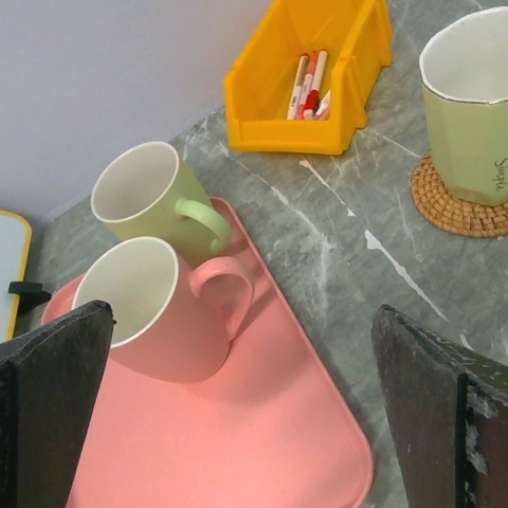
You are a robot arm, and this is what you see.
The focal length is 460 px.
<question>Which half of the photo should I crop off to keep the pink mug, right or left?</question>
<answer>right</answer>
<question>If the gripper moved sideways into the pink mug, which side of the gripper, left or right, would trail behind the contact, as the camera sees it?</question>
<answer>right</answer>
